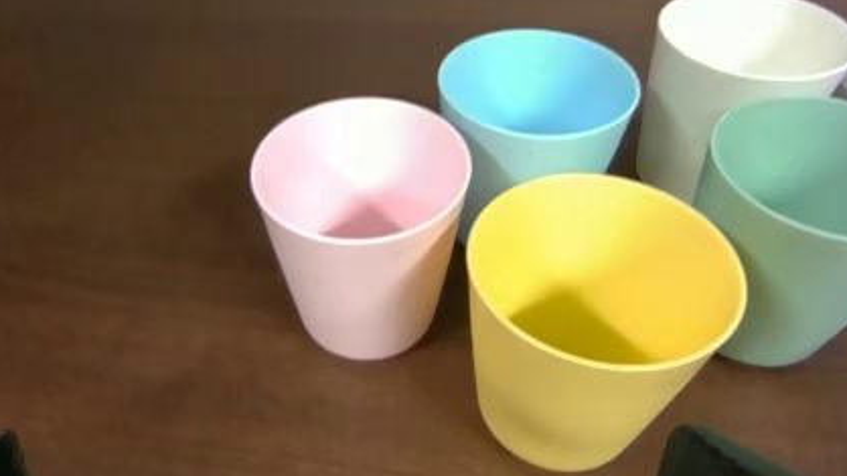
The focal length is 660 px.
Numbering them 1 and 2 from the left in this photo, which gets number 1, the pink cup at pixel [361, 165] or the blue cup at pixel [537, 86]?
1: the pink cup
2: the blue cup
1
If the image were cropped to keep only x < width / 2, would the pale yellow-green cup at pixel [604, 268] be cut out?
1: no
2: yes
2
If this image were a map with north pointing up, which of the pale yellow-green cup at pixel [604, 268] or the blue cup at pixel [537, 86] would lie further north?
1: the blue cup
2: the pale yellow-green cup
1
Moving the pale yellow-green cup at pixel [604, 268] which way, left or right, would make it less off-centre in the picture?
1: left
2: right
1
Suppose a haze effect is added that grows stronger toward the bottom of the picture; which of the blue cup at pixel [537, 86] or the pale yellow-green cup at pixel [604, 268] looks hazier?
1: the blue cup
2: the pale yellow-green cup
2
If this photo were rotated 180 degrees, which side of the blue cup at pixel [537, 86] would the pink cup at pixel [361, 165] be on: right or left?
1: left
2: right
2
